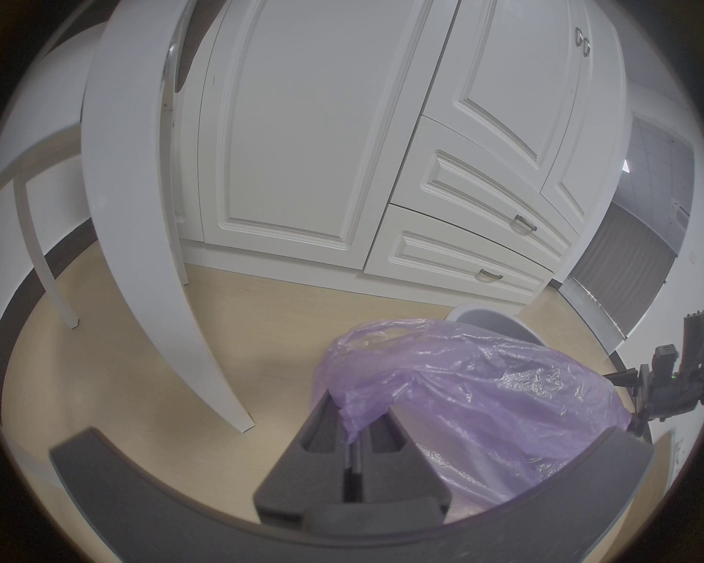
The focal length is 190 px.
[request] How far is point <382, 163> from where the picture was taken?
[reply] Roughly 31.9 cm from the viewpoint.
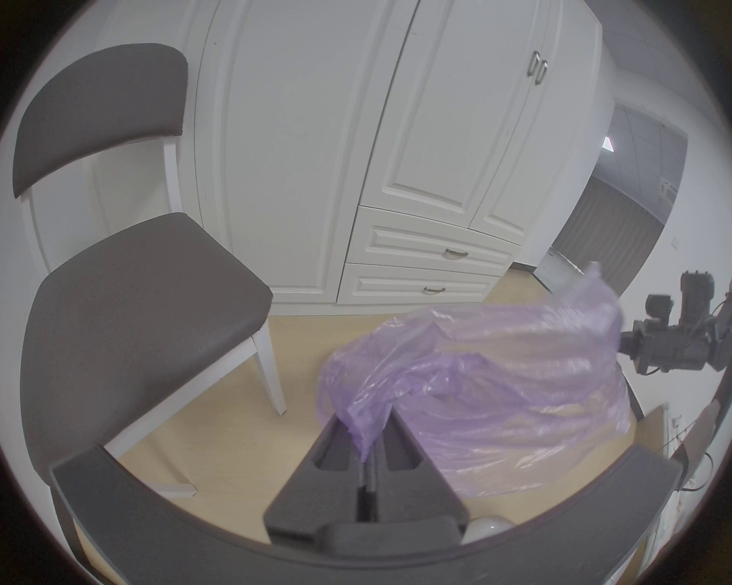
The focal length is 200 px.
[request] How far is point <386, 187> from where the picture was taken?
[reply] Roughly 46.8 cm from the viewpoint.
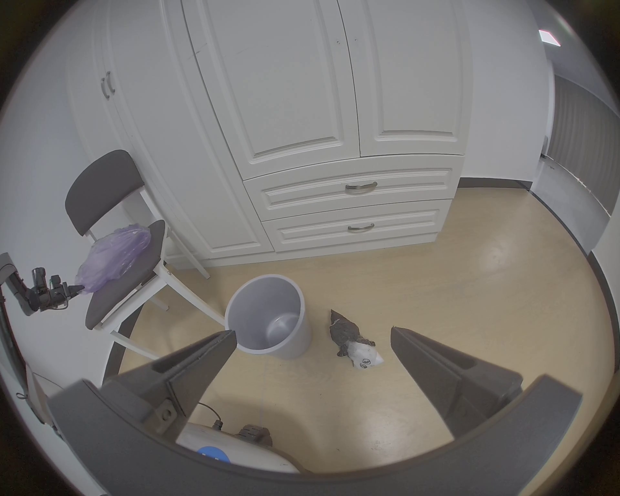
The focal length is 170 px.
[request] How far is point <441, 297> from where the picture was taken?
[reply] Roughly 54.6 cm from the viewpoint.
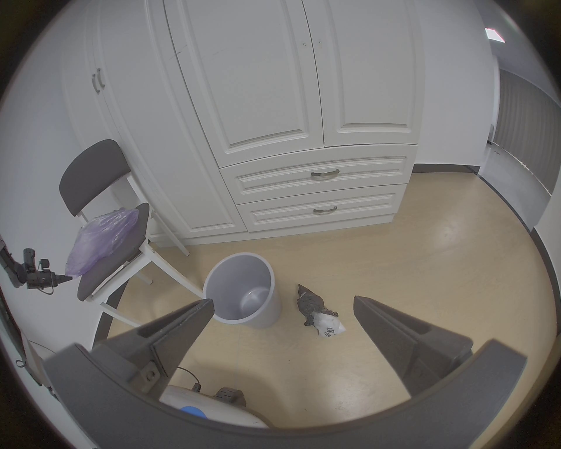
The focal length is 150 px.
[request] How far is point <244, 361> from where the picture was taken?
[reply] Roughly 43.2 cm from the viewpoint.
